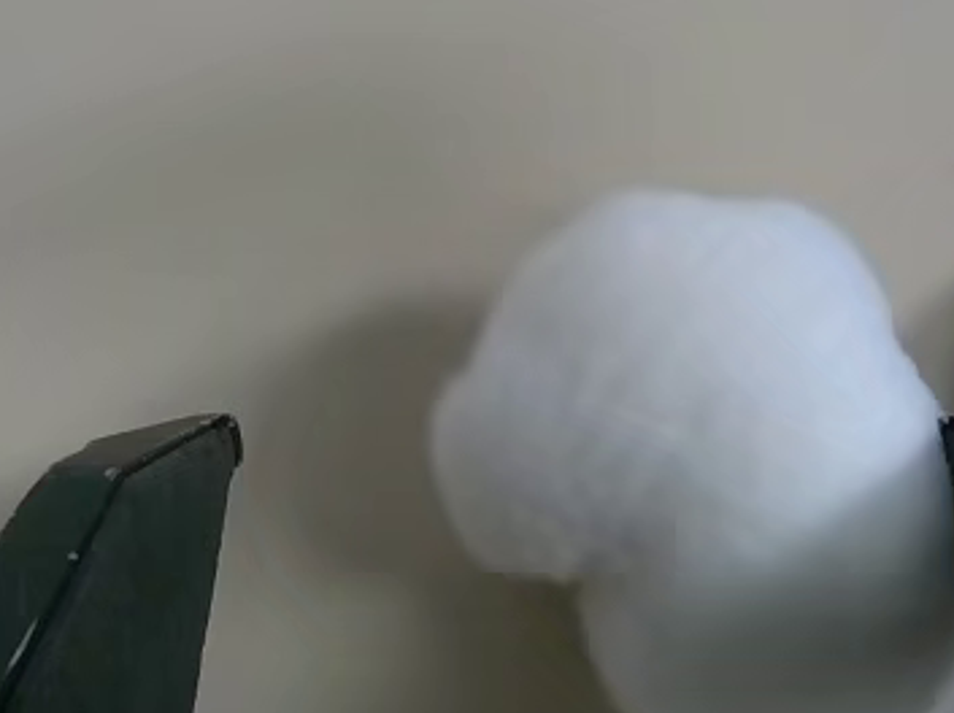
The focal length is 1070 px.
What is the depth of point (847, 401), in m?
0.092
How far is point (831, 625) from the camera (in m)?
0.092
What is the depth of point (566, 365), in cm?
9.7
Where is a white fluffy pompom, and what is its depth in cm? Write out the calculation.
Position in the image: (685, 430)
Edge pixels: (528, 259), (943, 689)
Apparent size = √((943 − 528)² + (689 − 259)²) = 598 px
True size ≈ 5.5 cm
Distance from the camera = focal length × true size ÷ apparent size = 1070 × 5.5 ÷ 598 = 9.8 cm
